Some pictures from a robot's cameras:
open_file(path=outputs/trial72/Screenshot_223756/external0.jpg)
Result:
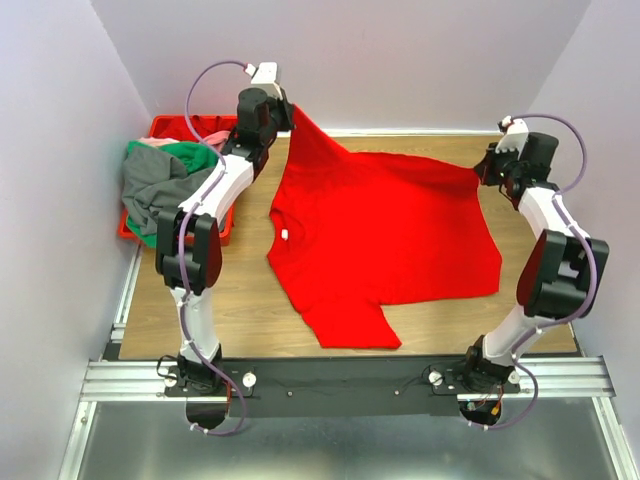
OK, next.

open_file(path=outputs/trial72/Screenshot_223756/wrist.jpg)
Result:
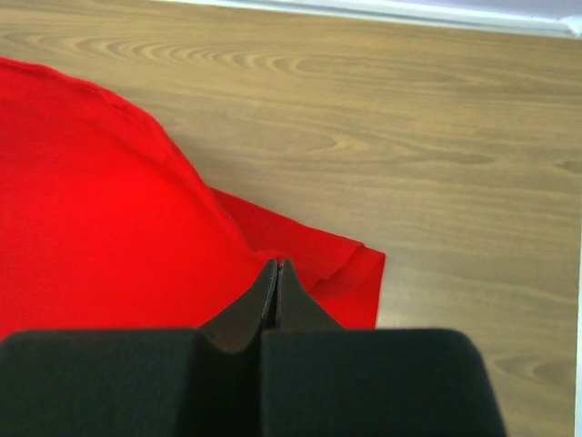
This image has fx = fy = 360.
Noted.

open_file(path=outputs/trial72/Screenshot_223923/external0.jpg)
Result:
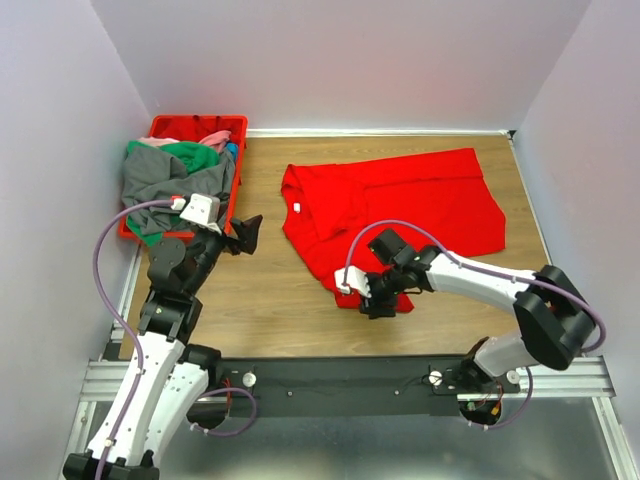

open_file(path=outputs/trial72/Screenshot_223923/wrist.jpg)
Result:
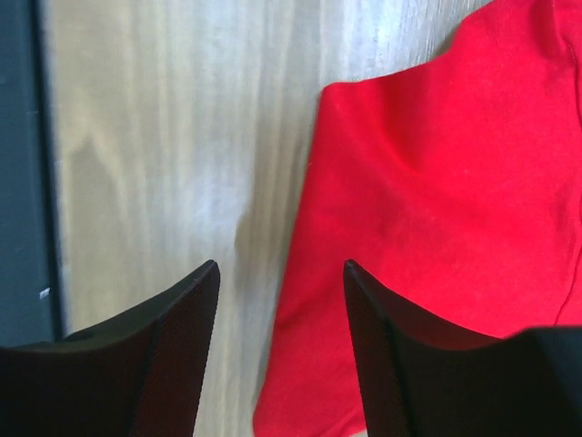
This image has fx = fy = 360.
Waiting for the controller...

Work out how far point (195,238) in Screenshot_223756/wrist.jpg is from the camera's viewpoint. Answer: The depth is 30.4 centimetres.
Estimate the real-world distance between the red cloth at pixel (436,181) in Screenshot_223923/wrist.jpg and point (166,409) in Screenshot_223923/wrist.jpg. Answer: The distance is about 13.4 centimetres.
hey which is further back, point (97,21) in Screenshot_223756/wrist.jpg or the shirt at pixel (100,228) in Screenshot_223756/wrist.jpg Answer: Point (97,21) in Screenshot_223756/wrist.jpg, by depth.
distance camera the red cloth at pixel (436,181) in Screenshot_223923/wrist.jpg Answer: Approximately 15.7 centimetres.
